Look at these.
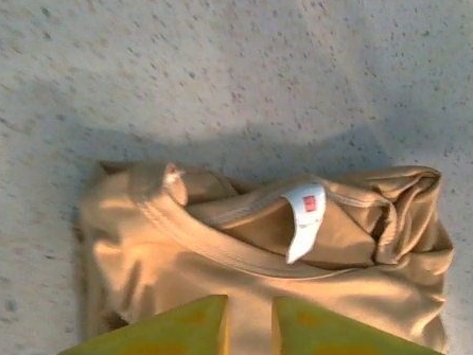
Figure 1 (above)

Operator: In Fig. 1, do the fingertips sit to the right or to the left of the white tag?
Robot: Left.
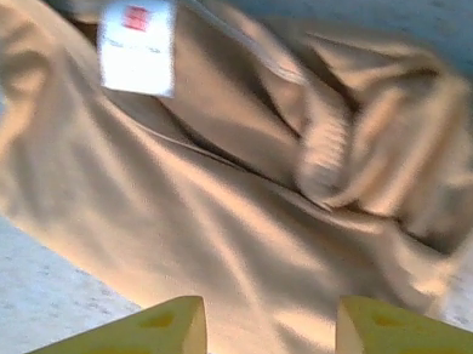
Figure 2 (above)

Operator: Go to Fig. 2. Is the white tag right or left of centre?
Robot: Left.
